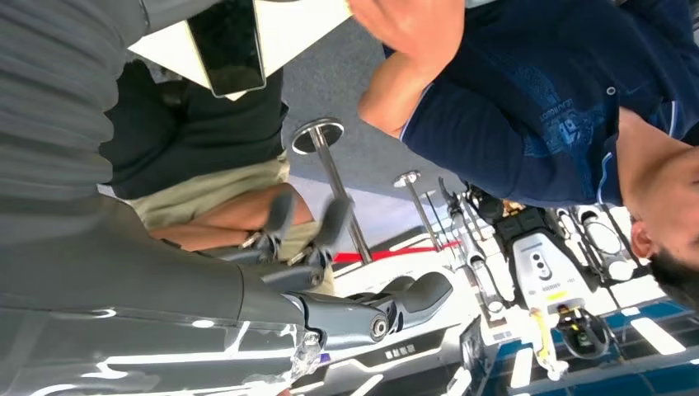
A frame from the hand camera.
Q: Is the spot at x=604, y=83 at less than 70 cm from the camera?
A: yes
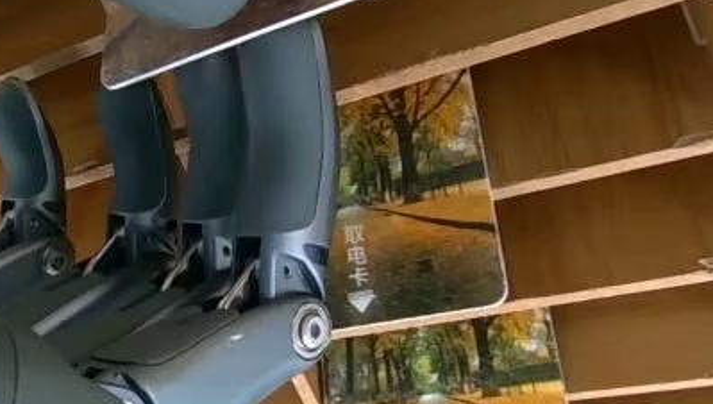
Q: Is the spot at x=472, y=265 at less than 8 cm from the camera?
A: no
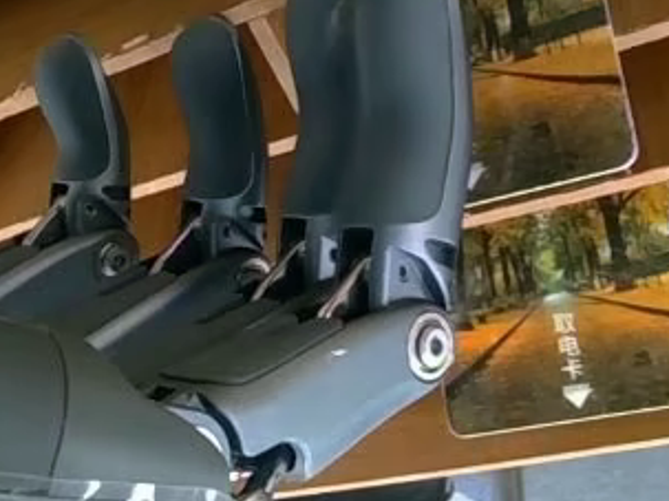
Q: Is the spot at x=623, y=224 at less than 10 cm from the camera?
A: no
